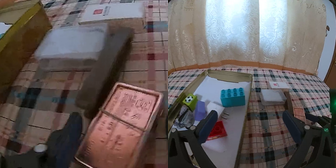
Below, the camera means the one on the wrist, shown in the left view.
the dark grey bar at pixel (x=106, y=70) distance from lens (m): 0.135
the white card box at pixel (x=113, y=12) distance from lens (m): 0.186
the pink embossed tin at pixel (x=121, y=130) depth value (m): 0.108
farther from viewpoint the spot at (x=26, y=129) vs the spot at (x=116, y=136): spot at (x=26, y=129)
the spot at (x=159, y=43) vs the spot at (x=85, y=104) closest: spot at (x=85, y=104)
